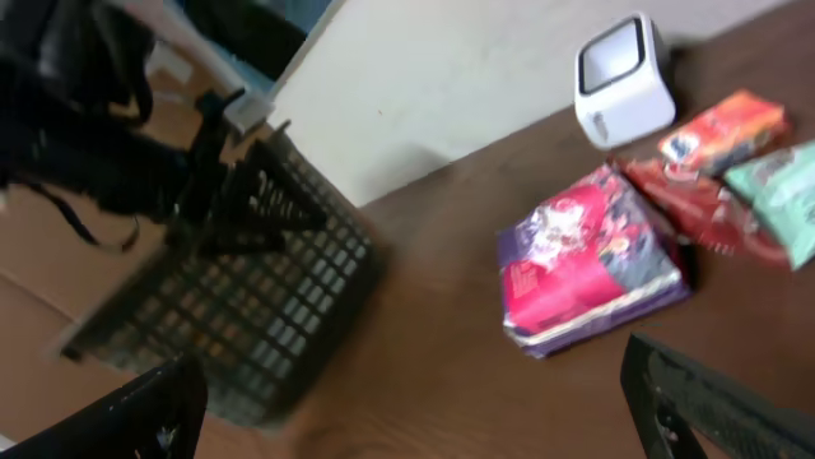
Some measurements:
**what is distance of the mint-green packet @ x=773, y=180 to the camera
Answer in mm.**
about 253 mm

